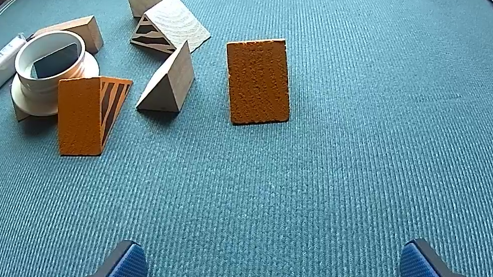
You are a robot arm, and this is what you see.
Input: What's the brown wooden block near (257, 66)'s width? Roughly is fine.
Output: 3 cm
